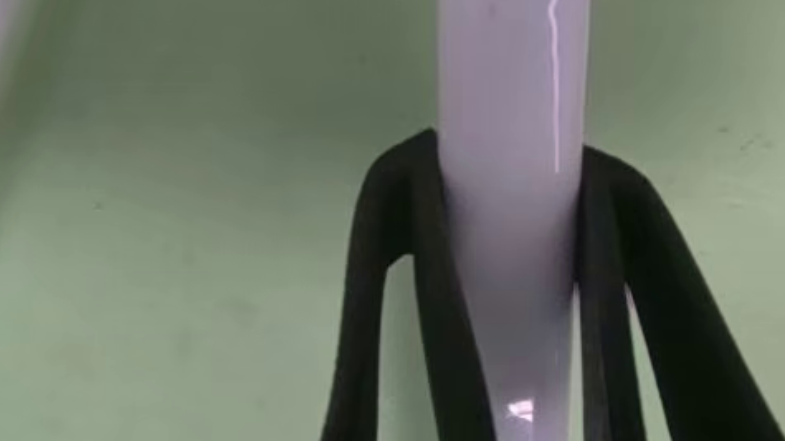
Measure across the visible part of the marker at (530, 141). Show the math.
True size ≈ 1.9 cm
Endpoints: (438, 141), (582, 141)
Apparent size = 582 - 438 = 144 px
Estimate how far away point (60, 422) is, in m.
0.165
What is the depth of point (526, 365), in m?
0.146
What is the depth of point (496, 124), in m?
0.135
